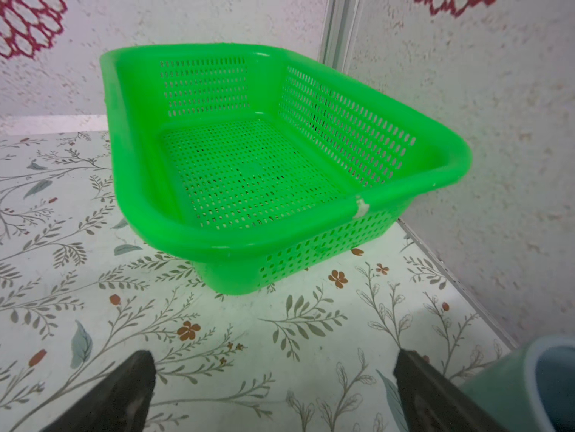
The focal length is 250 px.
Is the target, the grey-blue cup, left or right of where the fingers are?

right

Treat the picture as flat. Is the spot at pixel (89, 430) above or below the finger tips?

below

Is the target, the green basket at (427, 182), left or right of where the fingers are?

right

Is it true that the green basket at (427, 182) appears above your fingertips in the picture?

yes

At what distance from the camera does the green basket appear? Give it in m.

0.161

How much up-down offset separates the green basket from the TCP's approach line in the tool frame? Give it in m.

up by 0.035

